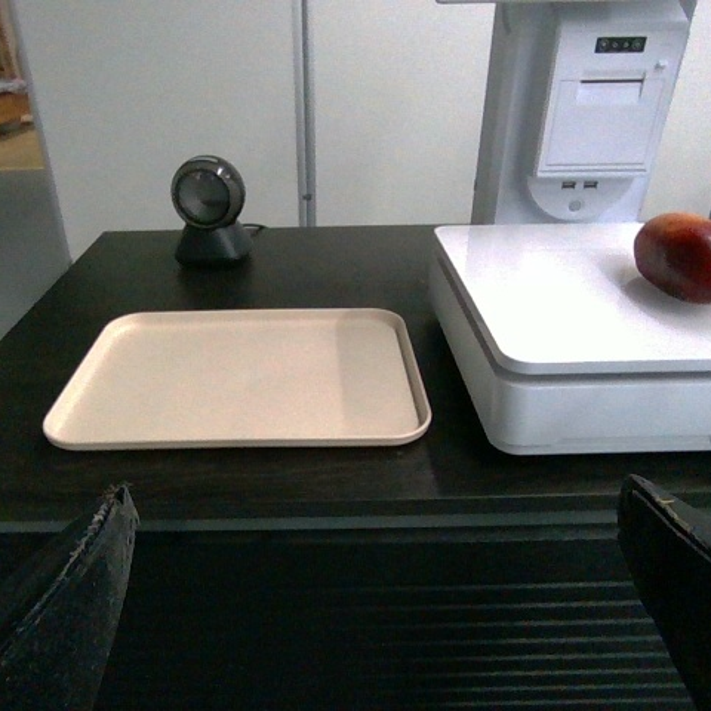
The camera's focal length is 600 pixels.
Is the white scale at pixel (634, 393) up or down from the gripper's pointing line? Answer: down
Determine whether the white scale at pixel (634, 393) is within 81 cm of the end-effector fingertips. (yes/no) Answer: yes
